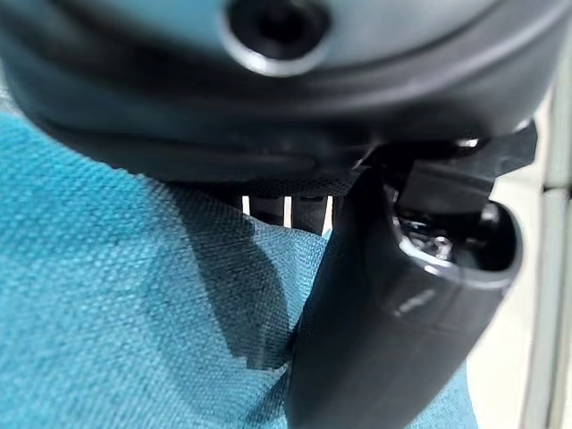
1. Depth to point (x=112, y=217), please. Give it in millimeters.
79 millimeters.
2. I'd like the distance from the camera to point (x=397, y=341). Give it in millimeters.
69 millimeters.
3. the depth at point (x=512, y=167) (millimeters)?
74 millimeters.
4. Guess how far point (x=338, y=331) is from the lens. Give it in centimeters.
7.8 centimeters.
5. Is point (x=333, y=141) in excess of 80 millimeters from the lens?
No.
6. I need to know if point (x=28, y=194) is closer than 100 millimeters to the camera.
Yes.
